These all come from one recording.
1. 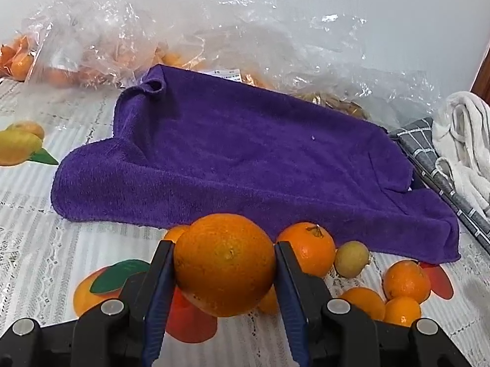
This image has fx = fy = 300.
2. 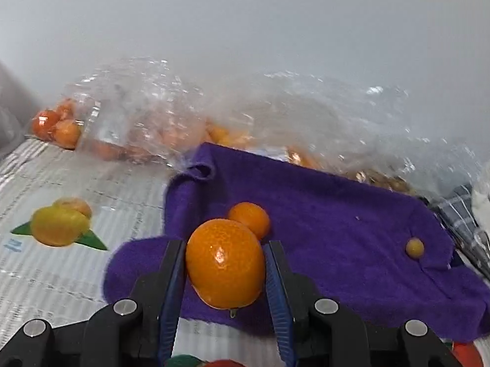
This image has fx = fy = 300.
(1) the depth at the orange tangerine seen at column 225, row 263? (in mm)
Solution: 100 mm
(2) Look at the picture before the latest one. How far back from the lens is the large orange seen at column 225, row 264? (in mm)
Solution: 97 mm
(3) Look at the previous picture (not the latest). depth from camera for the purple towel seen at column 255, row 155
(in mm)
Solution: 302 mm
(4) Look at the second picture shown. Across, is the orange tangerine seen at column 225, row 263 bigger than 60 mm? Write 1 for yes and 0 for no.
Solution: 0
